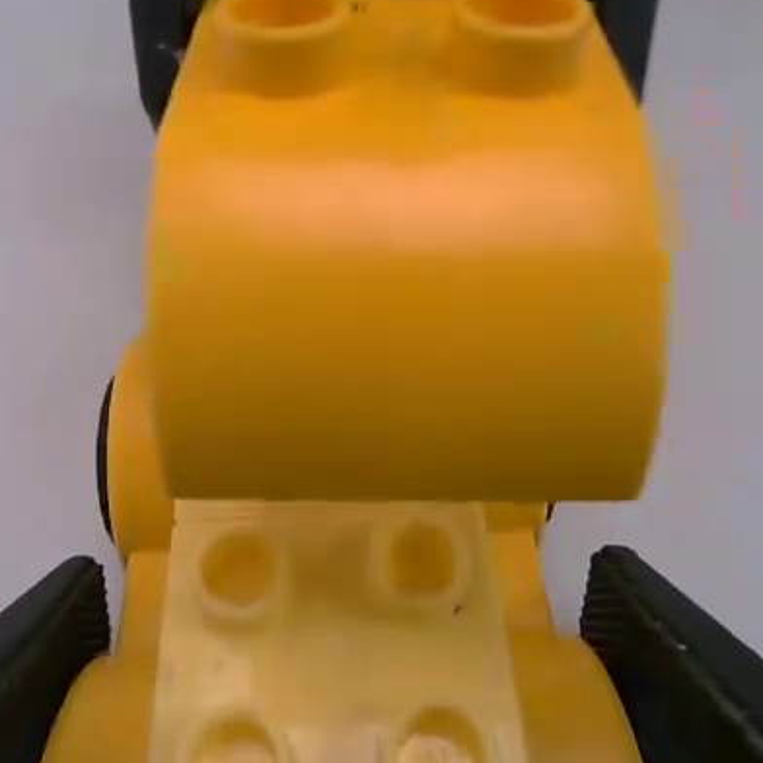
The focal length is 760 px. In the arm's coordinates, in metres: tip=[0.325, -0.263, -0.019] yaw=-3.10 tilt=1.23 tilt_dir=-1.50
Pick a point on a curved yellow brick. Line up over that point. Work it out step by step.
Curved yellow brick: pixel (396, 294)
Where the gripper would land: (347, 596)
Offset right in the picture ≈ 0.008 m
Offset up in the picture ≈ -0.007 m (measured in the arm's xy plane; from this camera angle, the point appears above the landing spot)
Picture right, in the arm's axes = (cos(yaw), sin(yaw)) = (cos(-3.10), sin(-3.10)) = (-0.999, -0.042)
Picture up, in the arm's axes = (-sin(yaw), cos(yaw)) = (0.042, -0.999)
Move = offset right × picture right + offset up × picture up = 0.008 × (-0.999, -0.042) + (-0.007) × (0.042, -0.999) = (-0.008, 0.007) m
Goal = tip + move = (0.325, -0.263) + (-0.008, 0.007) = (0.317, -0.256) m
Distance to move = √((-0.008)² + 0.007²) = 0.011 m
Lined up to begin with (within 0.02 m)? 0.011 < 0.02, so yes
